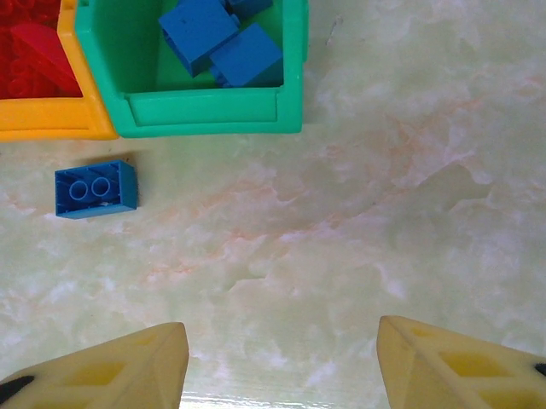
Judging by the camera view, is the orange bin near (61, 117) within 0.09 m of the gripper's fingertips, straight-line? no
Relative to the photo, should the blue brick near (249, 60) be pushed down or up so it arrives at the blue lego near (99, 189)? down
The orange bin near (61, 117) doesn't move. Which way, right or left, does the blue brick near (249, 60) need to travel in the image to reach it? left
I need the blue brick near (249, 60) at the blue lego near (99, 189). Do I move it left or right in the picture? left
